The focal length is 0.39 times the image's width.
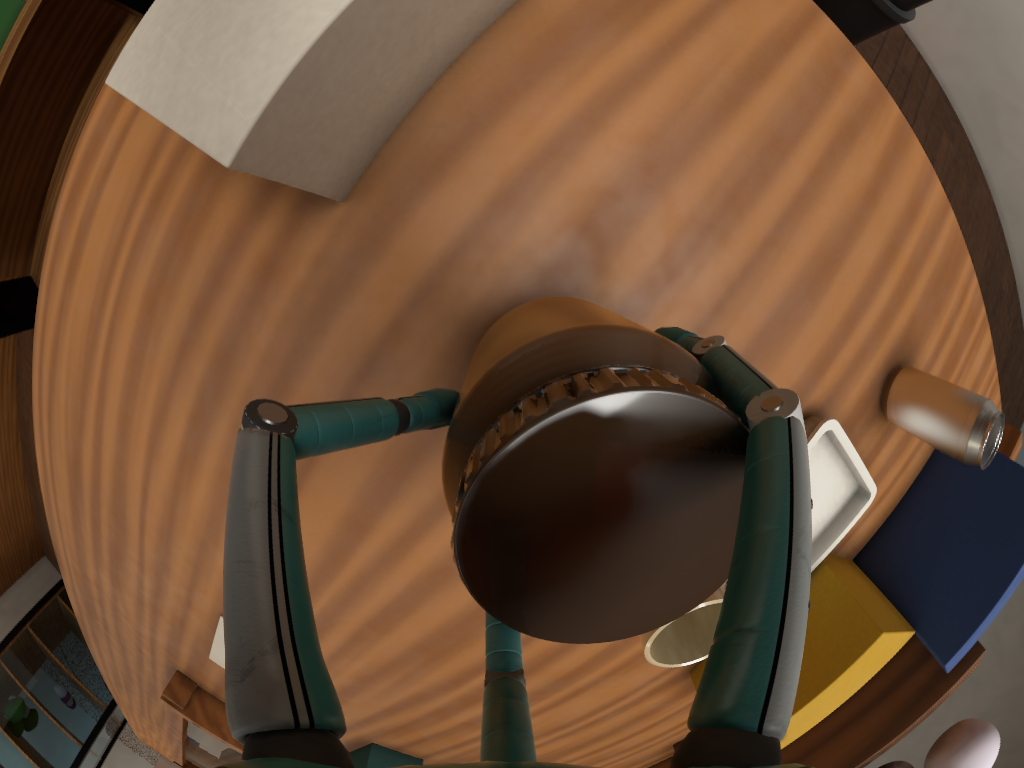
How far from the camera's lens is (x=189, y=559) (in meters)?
0.315

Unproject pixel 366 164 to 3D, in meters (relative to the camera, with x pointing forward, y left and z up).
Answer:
(0.209, 0.091, 0.137)

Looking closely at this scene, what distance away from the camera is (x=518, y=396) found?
0.103 metres

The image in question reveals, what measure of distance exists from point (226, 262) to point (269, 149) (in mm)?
153

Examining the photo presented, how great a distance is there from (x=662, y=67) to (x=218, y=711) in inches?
43.22

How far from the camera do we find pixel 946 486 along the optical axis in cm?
24.7

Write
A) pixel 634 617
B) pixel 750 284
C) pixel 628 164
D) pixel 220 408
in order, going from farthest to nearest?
pixel 220 408, pixel 750 284, pixel 628 164, pixel 634 617

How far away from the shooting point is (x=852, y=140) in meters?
0.197

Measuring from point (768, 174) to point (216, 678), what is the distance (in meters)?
0.975

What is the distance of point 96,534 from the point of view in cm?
31.9

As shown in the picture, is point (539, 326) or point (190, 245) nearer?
point (539, 326)

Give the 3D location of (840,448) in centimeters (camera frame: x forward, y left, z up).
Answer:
(25.5, -28.4, -5.6)

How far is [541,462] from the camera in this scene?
0.271 feet

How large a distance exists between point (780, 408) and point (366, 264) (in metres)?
0.234

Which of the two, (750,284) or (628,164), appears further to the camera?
(750,284)

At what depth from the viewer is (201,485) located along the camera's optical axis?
28.3cm

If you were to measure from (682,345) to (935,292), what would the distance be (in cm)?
39.6

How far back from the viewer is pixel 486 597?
0.311 ft

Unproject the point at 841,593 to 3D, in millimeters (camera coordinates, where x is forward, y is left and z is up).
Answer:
(243, -312, -198)

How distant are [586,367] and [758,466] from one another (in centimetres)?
5.0

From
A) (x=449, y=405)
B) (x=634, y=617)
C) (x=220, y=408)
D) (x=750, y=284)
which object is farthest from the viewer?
(x=220, y=408)

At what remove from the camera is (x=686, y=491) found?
0.086 m

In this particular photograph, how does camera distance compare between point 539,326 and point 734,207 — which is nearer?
point 539,326
